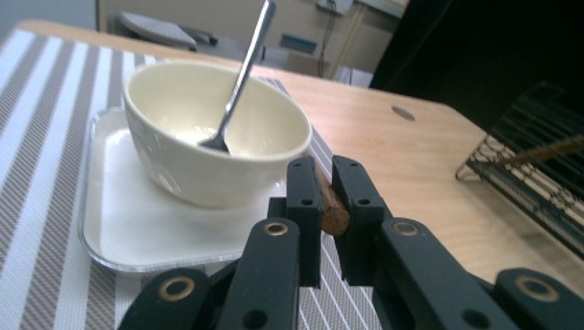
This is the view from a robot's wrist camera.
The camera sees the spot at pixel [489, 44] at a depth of 135.0 centimetres.
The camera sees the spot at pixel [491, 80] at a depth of 133.5 centimetres.
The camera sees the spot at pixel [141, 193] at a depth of 19.5 centimetres.
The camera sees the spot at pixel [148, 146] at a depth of 16.1 centimetres.
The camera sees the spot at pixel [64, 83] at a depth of 26.3 centimetres.
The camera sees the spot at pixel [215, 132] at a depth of 24.8 centimetres.
